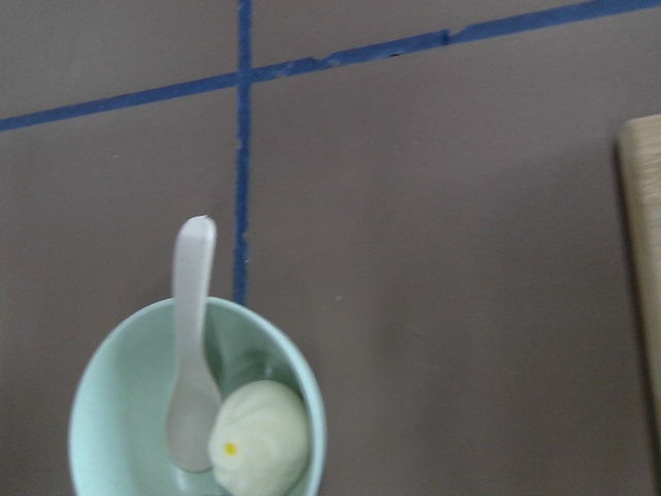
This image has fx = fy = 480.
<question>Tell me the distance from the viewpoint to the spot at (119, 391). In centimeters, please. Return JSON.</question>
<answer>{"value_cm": 26.2}</answer>
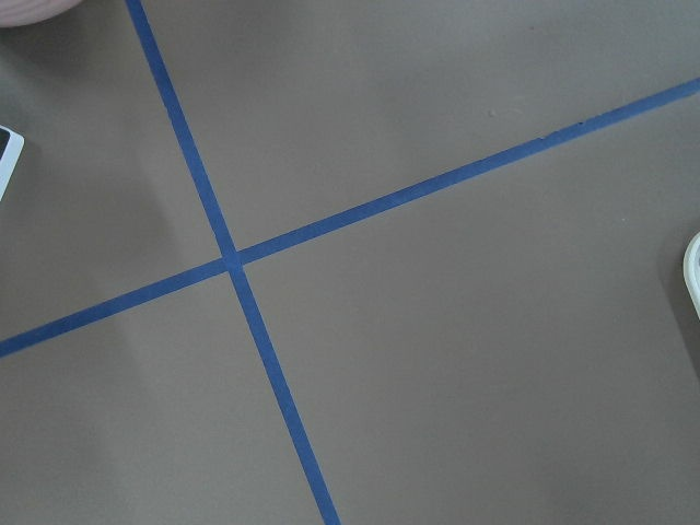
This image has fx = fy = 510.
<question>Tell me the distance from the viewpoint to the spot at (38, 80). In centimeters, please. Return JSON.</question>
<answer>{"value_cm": 33.3}</answer>
